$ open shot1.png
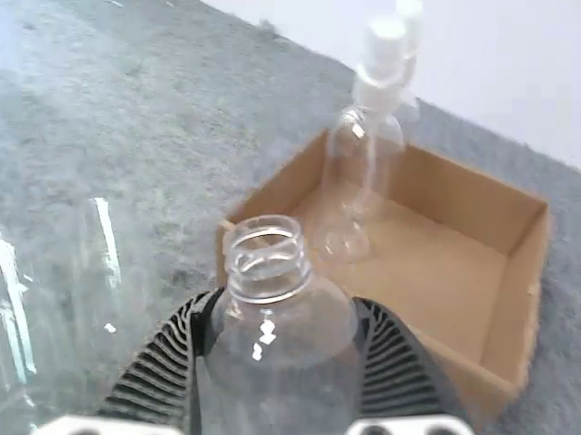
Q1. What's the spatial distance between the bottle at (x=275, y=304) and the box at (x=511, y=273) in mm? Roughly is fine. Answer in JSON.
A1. {"estimate_mm": 225}

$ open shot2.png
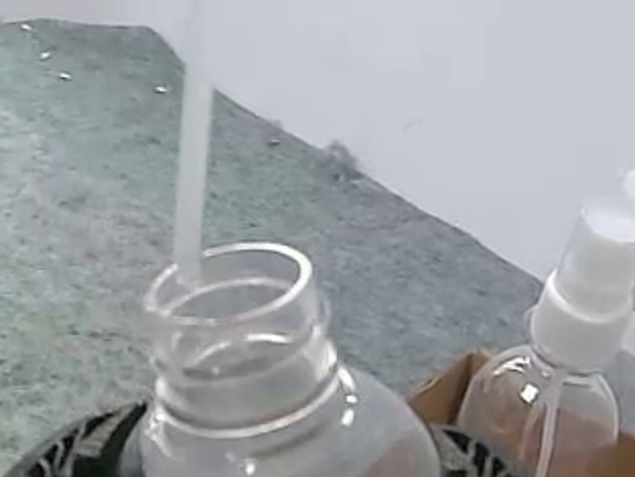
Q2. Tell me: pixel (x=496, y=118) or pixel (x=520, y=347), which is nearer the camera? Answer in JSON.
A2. {"estimate": "pixel (x=520, y=347)"}

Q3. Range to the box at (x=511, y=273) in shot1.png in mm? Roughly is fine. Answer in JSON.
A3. {"estimate_mm": 275}

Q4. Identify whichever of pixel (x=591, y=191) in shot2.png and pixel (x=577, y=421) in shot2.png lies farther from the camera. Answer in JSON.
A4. {"estimate": "pixel (x=591, y=191) in shot2.png"}

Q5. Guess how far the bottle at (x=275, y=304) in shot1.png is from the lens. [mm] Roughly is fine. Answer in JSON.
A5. {"estimate_mm": 108}

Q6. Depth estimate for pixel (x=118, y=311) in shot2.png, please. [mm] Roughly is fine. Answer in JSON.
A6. {"estimate_mm": 411}

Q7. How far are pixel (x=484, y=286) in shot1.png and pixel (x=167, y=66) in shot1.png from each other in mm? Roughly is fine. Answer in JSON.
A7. {"estimate_mm": 388}

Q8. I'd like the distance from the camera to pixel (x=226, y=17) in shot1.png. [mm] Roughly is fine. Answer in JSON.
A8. {"estimate_mm": 593}

